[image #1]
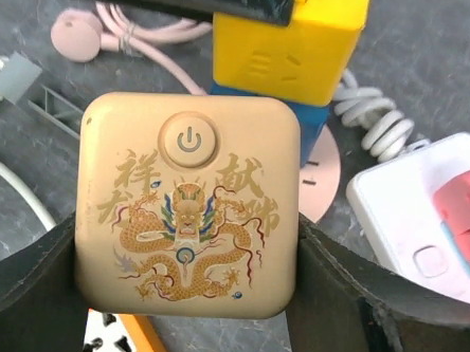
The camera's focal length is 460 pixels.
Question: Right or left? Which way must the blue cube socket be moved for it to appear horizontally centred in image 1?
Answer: left

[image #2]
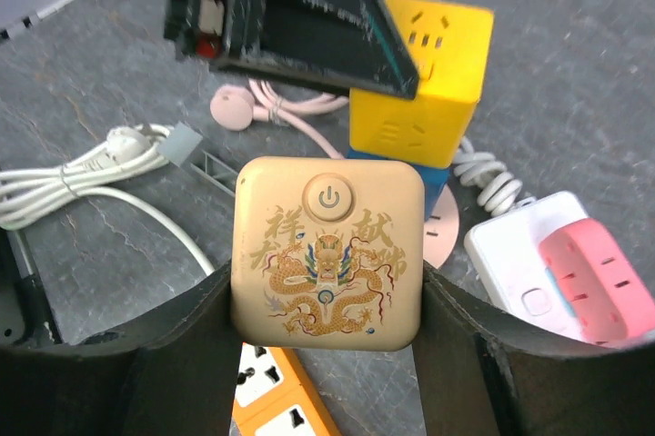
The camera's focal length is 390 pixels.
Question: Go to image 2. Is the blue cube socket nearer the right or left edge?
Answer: right

